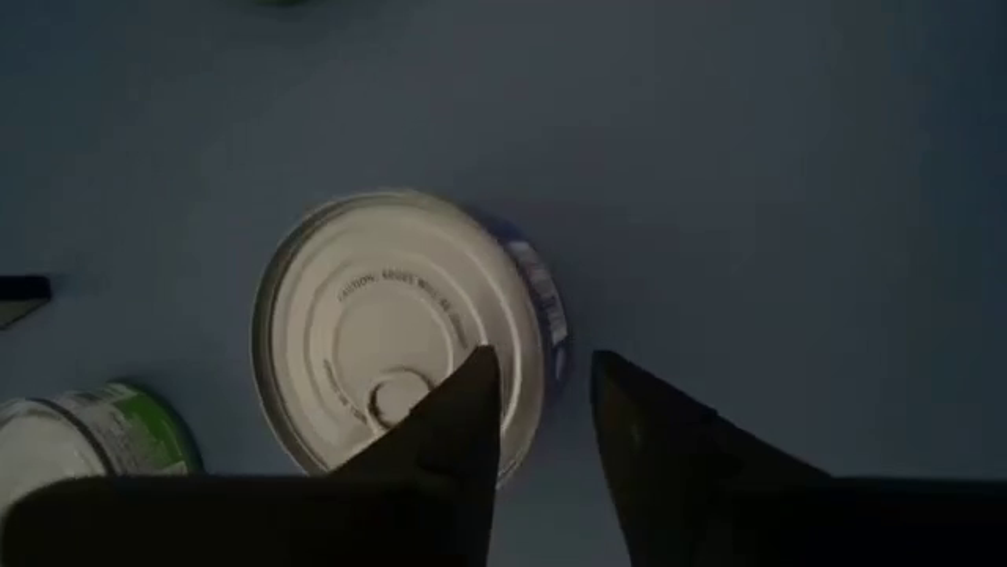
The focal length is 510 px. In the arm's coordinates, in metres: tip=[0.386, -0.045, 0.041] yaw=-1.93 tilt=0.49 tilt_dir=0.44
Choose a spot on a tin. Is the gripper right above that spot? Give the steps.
Tin: at (406, 281)
Spot straight below the gripper: (554, 377)
Error right in the picture ≈ -0.026 m
Error up in the picture ≈ 0.020 m
Picture right, in the arm's axes = (cos(yaw), sin(yaw)) = (cos(-1.93), sin(-1.93)) = (-0.352, -0.936)
Picture up, in the arm's axes = (-sin(yaw), cos(yaw)) = (0.936, -0.352)
Move = error right × picture right + error up × picture up = -0.026 × (-0.352, -0.936) + 0.020 × (0.936, -0.352) = (0.028, 0.017) m
Target = tip + move = (0.386, -0.045) + (0.028, 0.017) = (0.414, -0.028) m
Length of the move = √(0.028² + 0.017²) = 0.033 m
Lined up (within 0.02 m)? 0.033 ≥ 0.02, so no
